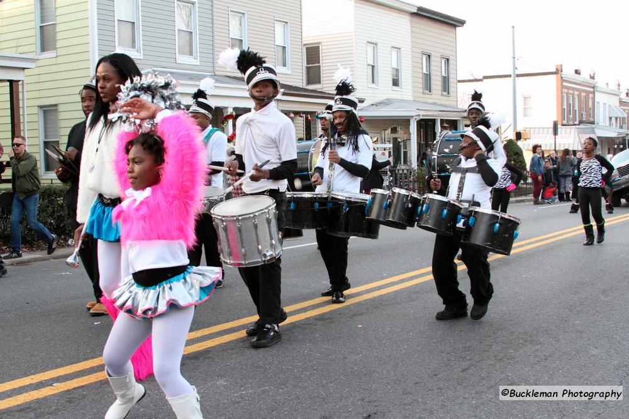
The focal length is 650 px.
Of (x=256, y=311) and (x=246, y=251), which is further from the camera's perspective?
(x=256, y=311)

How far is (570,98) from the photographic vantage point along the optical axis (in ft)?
175

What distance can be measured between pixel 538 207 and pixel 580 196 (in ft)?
32.2

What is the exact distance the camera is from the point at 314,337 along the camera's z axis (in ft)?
17.9

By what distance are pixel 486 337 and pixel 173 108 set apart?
334 cm

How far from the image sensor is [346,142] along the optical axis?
6.69m

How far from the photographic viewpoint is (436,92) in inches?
1255

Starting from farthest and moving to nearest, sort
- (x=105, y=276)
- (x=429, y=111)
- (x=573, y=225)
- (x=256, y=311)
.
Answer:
(x=429, y=111) > (x=573, y=225) > (x=256, y=311) > (x=105, y=276)

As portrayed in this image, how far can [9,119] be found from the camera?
753 inches

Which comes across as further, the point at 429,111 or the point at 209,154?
the point at 429,111

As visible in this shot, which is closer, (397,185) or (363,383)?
(363,383)

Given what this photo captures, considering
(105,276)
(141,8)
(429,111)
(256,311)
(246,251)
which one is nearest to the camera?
(105,276)

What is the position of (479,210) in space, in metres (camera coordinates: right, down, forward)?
(1.40, 0.01, 5.55)

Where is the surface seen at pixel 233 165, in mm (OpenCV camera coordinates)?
(-629, -340, 5055)

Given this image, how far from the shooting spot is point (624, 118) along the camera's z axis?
68188mm

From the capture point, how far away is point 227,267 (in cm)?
887

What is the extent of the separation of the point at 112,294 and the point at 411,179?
745 inches

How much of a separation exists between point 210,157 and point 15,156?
4.79 meters

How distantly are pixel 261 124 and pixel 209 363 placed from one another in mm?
1936

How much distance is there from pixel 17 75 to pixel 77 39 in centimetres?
285

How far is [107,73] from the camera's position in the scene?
4086mm

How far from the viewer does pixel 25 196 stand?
9.98 m

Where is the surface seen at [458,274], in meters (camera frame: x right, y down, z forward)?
(1.86, 0.84, 8.49)
